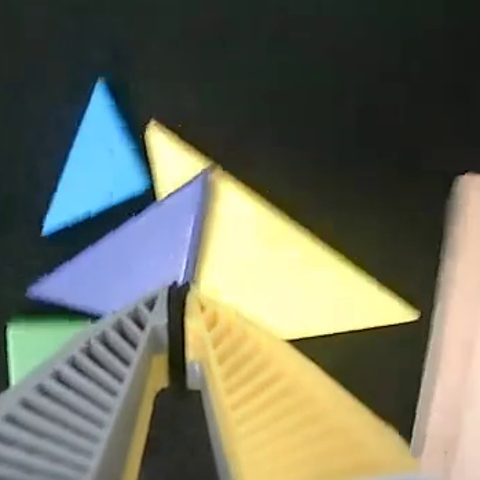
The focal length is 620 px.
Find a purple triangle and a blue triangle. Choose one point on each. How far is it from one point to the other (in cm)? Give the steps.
Purple triangle: at (150, 252), depth ≈ 17.9 cm
Blue triangle: at (105, 172), depth ≈ 18.0 cm
Difference in the image plane ≈ 2.6 cm
Depth difference = 18.0 - 17.9 = 0.1 cm
Straight-line distance = √(difference in the image plane² + depth difference²) = √(2.6² + 0.1²) = 2.6 cm
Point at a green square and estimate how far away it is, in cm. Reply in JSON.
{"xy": [35, 339], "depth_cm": 17.8}
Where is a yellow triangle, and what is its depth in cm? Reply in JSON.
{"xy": [264, 266], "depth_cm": 18.0}
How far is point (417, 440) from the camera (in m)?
0.184
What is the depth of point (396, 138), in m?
0.178
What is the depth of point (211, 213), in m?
0.179
